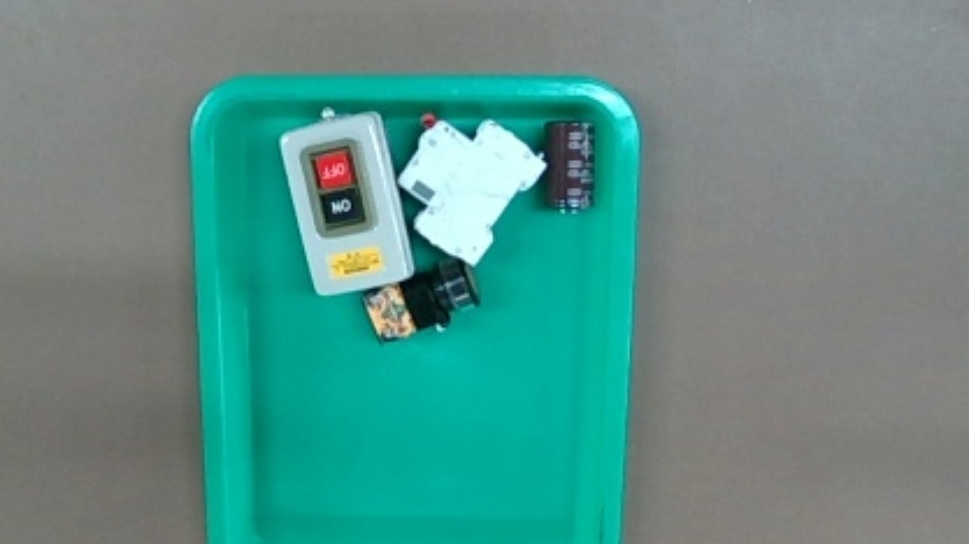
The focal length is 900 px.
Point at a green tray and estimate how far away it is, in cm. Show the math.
Pixel: (426, 468)
Edge pixels: (201, 341), (628, 341)
Apparent size = 628 − 201 = 427 px
Actual size ≈ 26.2 cm
Distance = focal length × actual size / apparent size = 900 × 26.2 / 427 = 55.2 cm
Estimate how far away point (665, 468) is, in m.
0.587
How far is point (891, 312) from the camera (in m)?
0.560
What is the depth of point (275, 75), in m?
0.531
